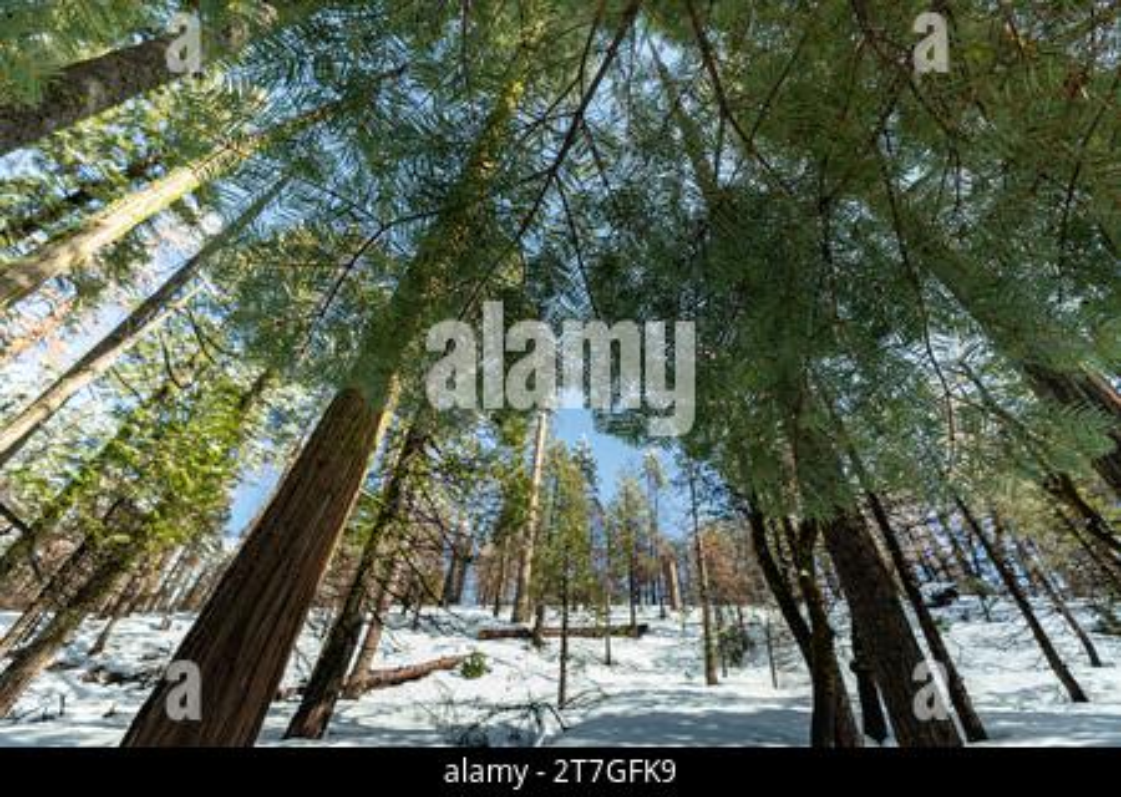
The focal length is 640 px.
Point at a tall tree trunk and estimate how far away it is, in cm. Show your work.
Pixel: (270, 586)
Edge pixels: (185, 743), (369, 397)
Span in pixels = √((369 − 185)² + (743 − 397)²) = 392 px
Real span ≈ 230.0 cm
Distance from the camera = focal length × real span ÷ span in pixels = 640 × 230.0 ÷ 392 = 375.5 cm
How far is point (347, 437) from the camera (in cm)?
441.1
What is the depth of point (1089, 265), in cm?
344.0
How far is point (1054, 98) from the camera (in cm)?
292.5
